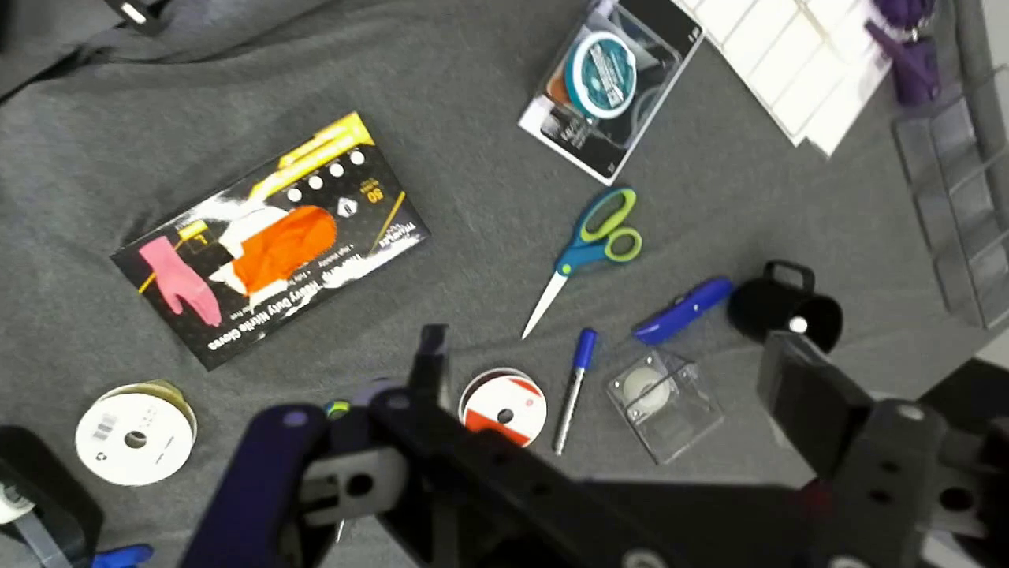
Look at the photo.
Width of the black box please. about 5.0 in
What's the overall length of the black box? about 9.5 in
how far is the black box at (270, 241) from the orange disc at (505, 407) in real life about 12.4 in
When you look at this picture and think about how far things are from the camera, which would you say is nearer, the black box or the orange disc? the black box
